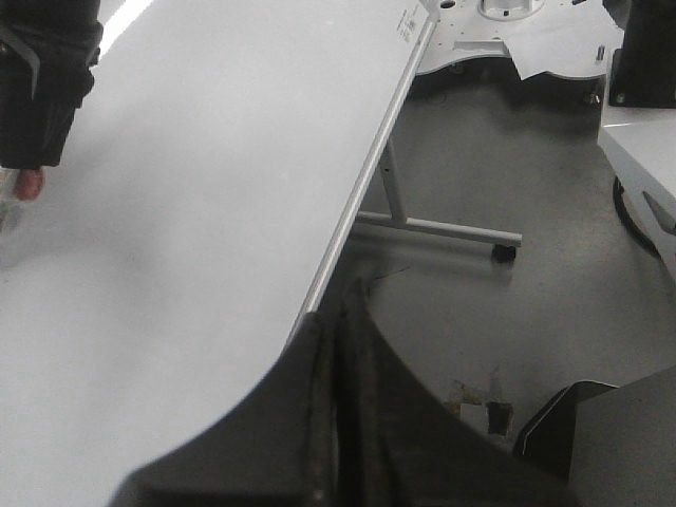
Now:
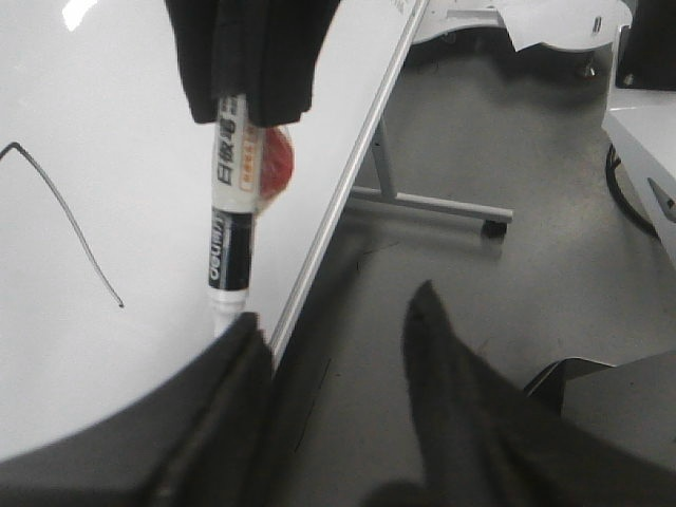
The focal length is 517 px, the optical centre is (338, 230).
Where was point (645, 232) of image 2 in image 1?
[654, 256]
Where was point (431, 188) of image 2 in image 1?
[441, 214]
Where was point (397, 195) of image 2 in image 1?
[407, 221]
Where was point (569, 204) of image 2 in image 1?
[578, 228]
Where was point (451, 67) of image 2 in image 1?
[459, 96]
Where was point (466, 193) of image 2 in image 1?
[475, 219]
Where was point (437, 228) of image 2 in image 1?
[447, 253]
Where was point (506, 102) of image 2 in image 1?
[513, 130]
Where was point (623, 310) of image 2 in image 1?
[634, 333]
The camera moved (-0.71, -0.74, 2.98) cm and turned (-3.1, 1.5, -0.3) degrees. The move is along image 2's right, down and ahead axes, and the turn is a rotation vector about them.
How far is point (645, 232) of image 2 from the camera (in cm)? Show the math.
Same point in image 1: (654, 256)
Lens distortion: small
Without the rotation = (654, 256) rotated by (3.1, -1.5, 0.3) degrees = (635, 229)
Parallax in x = 635 - 645 = -10 px
Pixels from centre = 635 - 338 = 297 px
Depth = (focal length * move right - pixels from centre * move ahead) / parallax = (517 * (-0.71) - 297 * 2.98) / (-10) = (-367.07 - 885.06) / (-10) = -1252.13 / (-10) = 125.2 cm
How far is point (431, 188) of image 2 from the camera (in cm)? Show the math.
Same point in image 1: (441, 214)
Lens distortion: small
Without the rotation = (441, 214) rotated by (3.1, -1.5, 0.3) degrees = (427, 187)
Parallax in x = 427 - 431 = -4 px, too small to triangulate
Depth ≈ 146.6 cm
